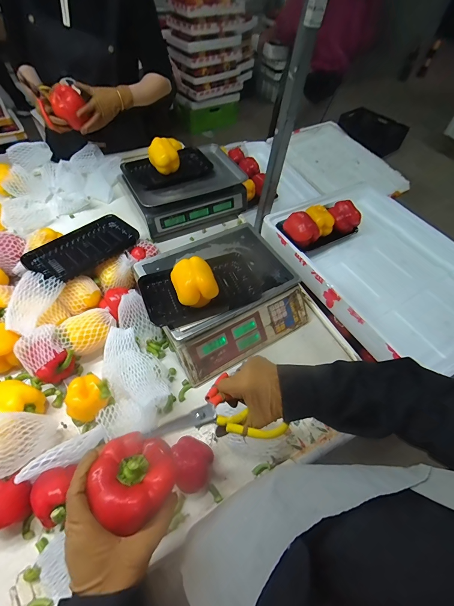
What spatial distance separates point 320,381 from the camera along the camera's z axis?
0.363 meters

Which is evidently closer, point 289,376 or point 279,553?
point 279,553

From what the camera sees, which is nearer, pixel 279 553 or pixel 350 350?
pixel 279 553

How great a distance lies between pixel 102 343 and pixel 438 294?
84.9cm

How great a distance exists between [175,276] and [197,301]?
0.219 ft

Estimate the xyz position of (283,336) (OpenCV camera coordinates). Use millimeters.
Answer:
(135, 82, 681)

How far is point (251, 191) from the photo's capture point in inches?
43.64

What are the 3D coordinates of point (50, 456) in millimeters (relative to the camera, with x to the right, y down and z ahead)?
(-271, 235, 434)

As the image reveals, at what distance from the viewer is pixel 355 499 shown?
235 millimetres

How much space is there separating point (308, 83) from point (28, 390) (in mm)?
2046

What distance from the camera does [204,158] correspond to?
0.886 m

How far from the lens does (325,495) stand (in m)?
0.256

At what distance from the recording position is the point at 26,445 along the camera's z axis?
0.443m

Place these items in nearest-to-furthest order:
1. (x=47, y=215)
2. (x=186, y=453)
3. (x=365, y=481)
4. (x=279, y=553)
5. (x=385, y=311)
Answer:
(x=279, y=553) < (x=365, y=481) < (x=186, y=453) < (x=385, y=311) < (x=47, y=215)

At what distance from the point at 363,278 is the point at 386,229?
0.234 meters

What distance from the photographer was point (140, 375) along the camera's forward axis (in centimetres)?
53.6

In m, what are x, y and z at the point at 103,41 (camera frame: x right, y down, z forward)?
(-0.352, -0.748, 0.807)

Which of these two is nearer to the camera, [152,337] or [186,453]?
[186,453]

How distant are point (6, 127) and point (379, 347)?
8.903 ft

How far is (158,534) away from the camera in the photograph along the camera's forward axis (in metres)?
0.292

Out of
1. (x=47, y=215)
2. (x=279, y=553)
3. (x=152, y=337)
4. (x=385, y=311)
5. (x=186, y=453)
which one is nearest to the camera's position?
(x=279, y=553)

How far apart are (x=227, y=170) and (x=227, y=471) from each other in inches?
31.35

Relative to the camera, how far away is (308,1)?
1.594 ft
